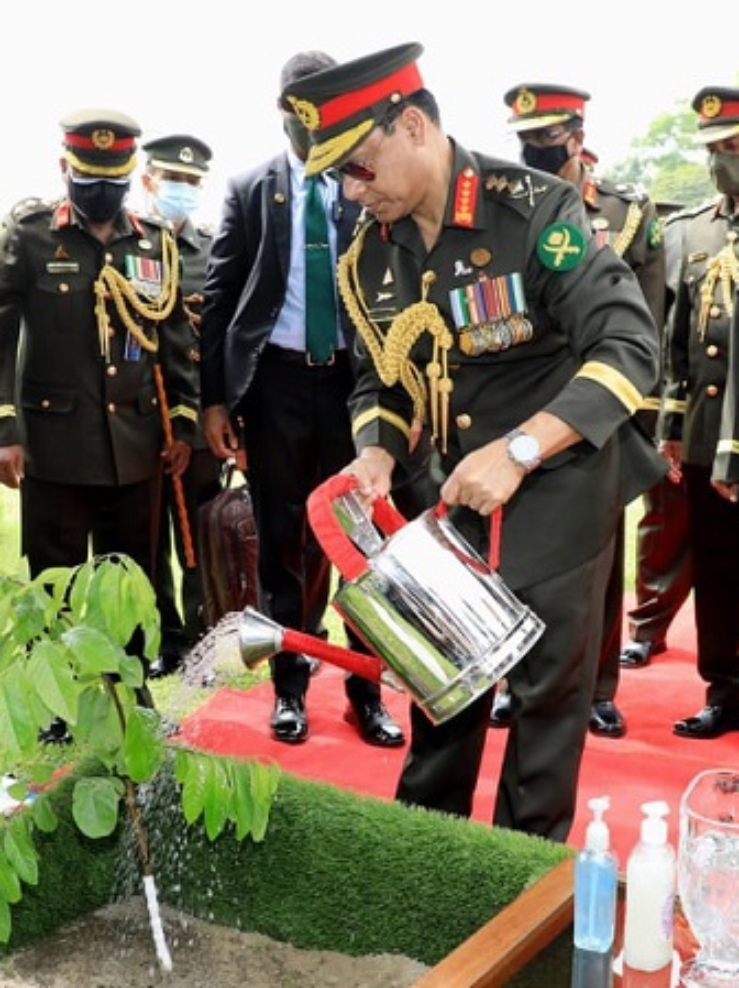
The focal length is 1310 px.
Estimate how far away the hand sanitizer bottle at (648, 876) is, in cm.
158.3
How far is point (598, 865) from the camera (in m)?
1.597
